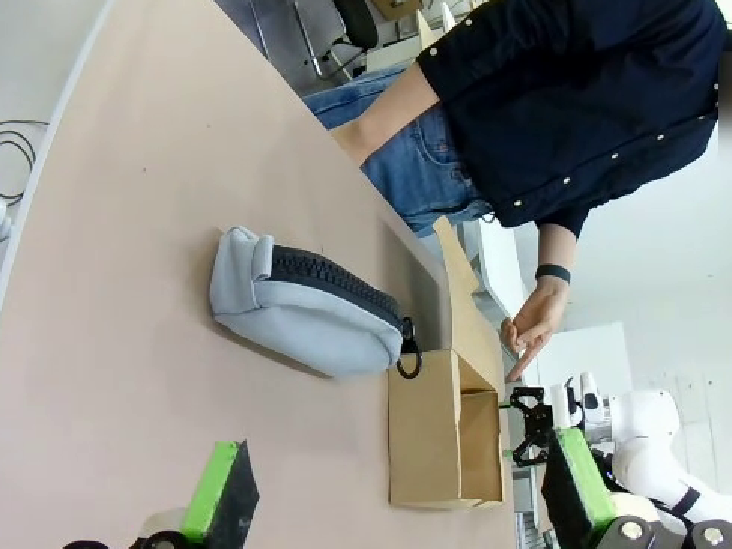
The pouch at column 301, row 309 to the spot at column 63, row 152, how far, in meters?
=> 0.201 meters
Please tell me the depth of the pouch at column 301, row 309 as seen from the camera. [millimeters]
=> 399 millimeters
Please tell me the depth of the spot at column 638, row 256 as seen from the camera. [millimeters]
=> 3095 millimeters
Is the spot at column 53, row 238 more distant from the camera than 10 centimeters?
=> Yes
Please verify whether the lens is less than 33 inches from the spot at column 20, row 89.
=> No
